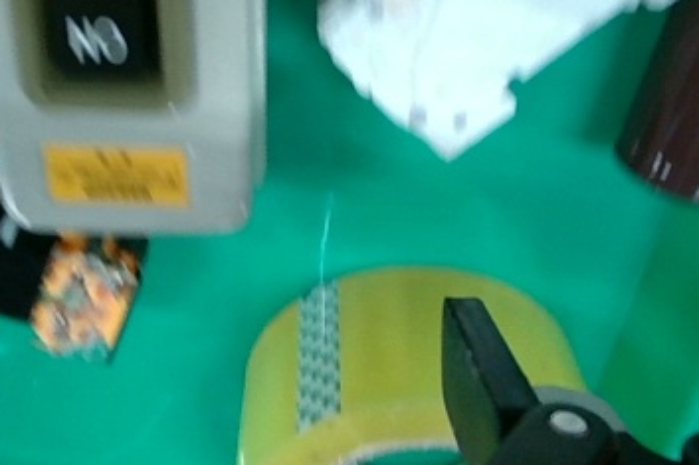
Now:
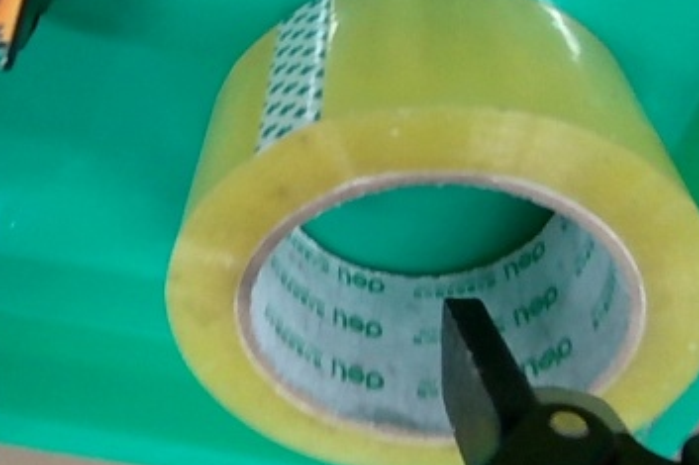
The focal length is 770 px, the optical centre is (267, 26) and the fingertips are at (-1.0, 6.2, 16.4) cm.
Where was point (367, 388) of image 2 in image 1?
out of view
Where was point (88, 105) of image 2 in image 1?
[154, 360]
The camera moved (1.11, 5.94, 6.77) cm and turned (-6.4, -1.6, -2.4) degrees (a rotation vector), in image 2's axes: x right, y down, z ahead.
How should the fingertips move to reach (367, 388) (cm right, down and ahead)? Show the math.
In image 1: out of view, so can't triangulate
Estimated depth ~ 18.4 cm
Right of the camera = (x - centre x) * depth / focal length = (367 - 267) * 18.4 / 770 = 2.4 cm
Down from the camera = (y - centre y) * depth / focal length = (388 - 26) * 18.4 / 770 = 8.7 cm
Offset = (right, down, depth) - fingertips = (2.4, 8.7, 18.4) - (-1.0, 6.2, 16.4) = (3.4, 2.5, 2.0) cm
If I closed now, would that point be between the fingertips? no
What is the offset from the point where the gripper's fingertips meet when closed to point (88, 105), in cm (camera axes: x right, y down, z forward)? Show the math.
In image 1: (154, 360)
Lens distortion: small
Without the rotation = (154, 360) rotated by (6.4, 1.6, 2.4) degrees = (168, 257)
Disparity in y = 257 - 105 = 152 px
Pixels from centre = 257 - 26 = 231 px
Depth = (focal length * move down - pixels from centre * move ahead) / disparity = (770 * 5.94 - 231 * 6.77) / 152 = (4573.8 - 1563.87) / 152 = 3009.93 / 152 = 19.8 cm
Right of the camera = (x - centre x) * depth / focal length = (88 - 267) * 19.8 / 770 = -4.6 cm
Down from the camera = (y - centre y) * depth / focal length = (105 - 26) * 19.8 / 770 = 2.0 cm
Offset = (right, down, depth) - fingertips = (-4.6, 2.0, 19.8) - (-1.0, 6.2, 16.4) = (-3.6, -4.2, 3.4) cm
If I closed now, would that point be between the fingertips? no
